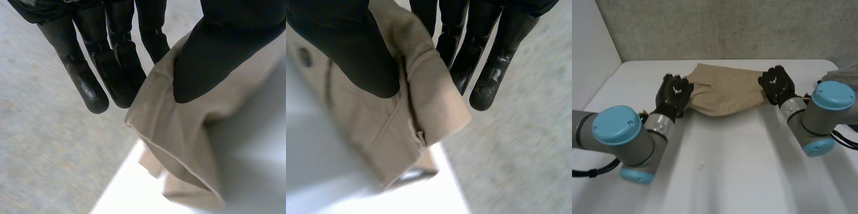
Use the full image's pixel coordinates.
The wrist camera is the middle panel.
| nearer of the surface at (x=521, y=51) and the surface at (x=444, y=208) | surface at (x=444, y=208) |
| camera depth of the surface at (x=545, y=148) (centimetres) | 47 |
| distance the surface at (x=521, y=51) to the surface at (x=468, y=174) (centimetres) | 40 |
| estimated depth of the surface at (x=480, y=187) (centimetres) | 51 |
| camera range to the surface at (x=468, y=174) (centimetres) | 53 |
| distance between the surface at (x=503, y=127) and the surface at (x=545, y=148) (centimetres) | 12 |
